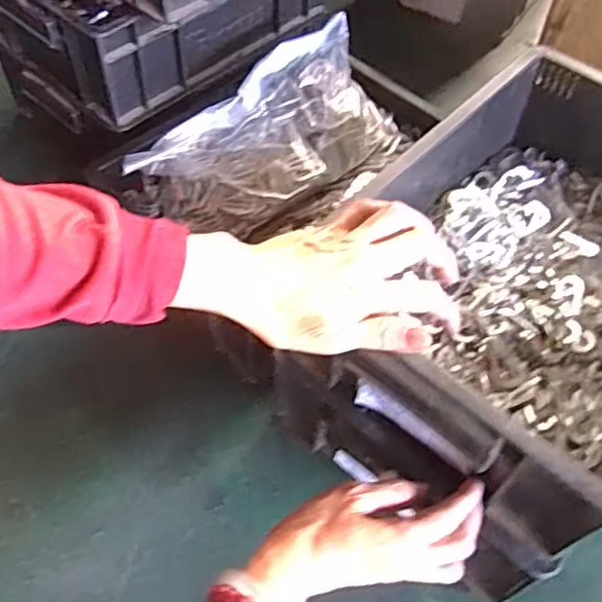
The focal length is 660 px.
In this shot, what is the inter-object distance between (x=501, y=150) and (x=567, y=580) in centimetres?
38.1

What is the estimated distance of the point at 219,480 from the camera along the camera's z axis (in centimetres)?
57.8

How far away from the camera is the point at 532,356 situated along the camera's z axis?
1.639ft

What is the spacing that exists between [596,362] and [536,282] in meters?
0.077

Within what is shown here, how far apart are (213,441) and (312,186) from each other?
25.8 centimetres

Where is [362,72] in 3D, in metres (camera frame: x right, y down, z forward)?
(0.070, -0.265, 0.750)

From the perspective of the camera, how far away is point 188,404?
611 millimetres

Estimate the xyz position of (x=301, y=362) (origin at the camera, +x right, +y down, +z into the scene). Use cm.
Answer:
(0.0, 4.6, 50.6)

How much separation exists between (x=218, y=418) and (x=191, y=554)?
0.120 meters

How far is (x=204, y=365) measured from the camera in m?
0.626

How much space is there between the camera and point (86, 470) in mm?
572

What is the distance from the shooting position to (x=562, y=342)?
498 mm

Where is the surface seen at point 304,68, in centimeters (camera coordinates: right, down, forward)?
(0.3, -25.1, 69.5)

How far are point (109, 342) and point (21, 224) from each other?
31.0cm

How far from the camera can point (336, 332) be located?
38.2 centimetres

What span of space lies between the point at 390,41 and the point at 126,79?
23.70 inches

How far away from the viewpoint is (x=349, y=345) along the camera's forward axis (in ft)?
1.268

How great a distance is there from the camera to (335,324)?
0.381m
